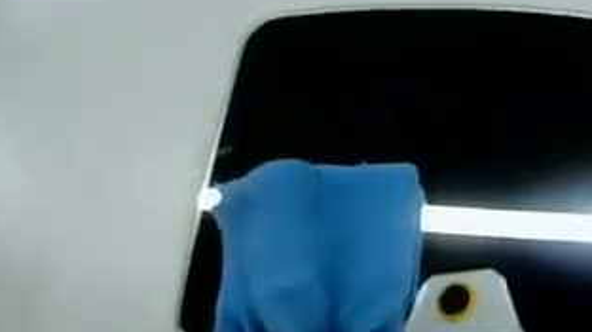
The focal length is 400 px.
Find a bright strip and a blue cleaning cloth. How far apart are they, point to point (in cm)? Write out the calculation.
Bright strip: pixel (439, 221), depth ≈ 13.0 cm
Blue cleaning cloth: pixel (321, 239), depth ≈ 11.3 cm
Difference in the image plane ≈ 4.3 cm
Depth difference = 13.0 - 11.3 = 1.7 cm
Total distance = √(difference in the image plane² + depth difference²) = √(4.3² + 1.7²) = 4.6 cm
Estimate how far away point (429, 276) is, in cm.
12.6
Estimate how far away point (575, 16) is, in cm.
12.7
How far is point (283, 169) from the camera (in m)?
0.118
